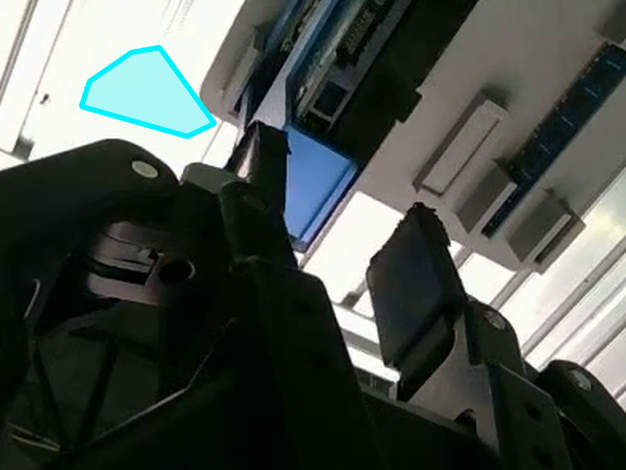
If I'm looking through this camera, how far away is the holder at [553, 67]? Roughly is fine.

roughly 0.31 m

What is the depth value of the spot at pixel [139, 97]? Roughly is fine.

roughly 0.31 m

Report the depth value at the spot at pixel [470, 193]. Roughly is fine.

roughly 0.33 m

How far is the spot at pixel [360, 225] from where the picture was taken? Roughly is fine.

roughly 0.35 m

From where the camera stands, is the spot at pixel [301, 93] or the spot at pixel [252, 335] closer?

the spot at pixel [252, 335]

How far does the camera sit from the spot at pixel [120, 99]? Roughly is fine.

roughly 0.31 m

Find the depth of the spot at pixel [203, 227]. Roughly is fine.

roughly 0.11 m

